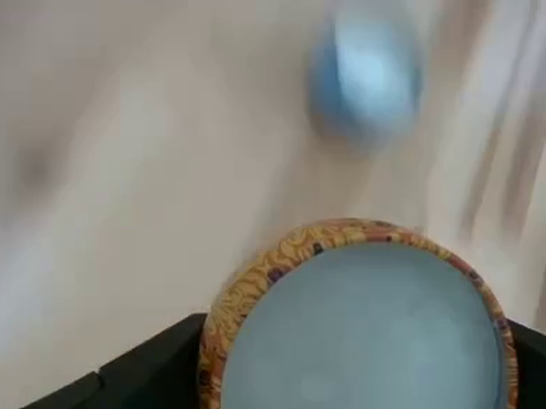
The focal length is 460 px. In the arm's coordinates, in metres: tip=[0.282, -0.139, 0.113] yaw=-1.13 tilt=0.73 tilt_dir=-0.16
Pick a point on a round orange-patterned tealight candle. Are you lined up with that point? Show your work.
Round orange-patterned tealight candle: pixel (359, 371)
Where the gripper would land if lowered vertically: (346, 339)
Gap right in the image ≈ -0.008 m, ignoring height (the point only appears right of the landing spot because of the viewpoint)
Gap up in the image ≈ -0.007 m
Image right, in the arm's axes = (cos(yaw), sin(yaw)) = (cos(-1.13), sin(-1.13)) = (0.427, -0.904)
Image up, in the arm's axes = (-sin(yaw), cos(yaw)) = (0.904, 0.427)
Move = gap right × image right + gap up × image up = -0.008 × (0.427, -0.904) + (-0.007) × (0.904, 0.427) = (-0.010, 0.004) m
Target = tip + move = (0.282, -0.139) + (-0.010, 0.004) = (0.272, -0.135) m
Distance to move = √((-0.010)² + 0.004²) = 0.011 m
Lined up (within 0.02 m)? 0.011 < 0.02, so yes
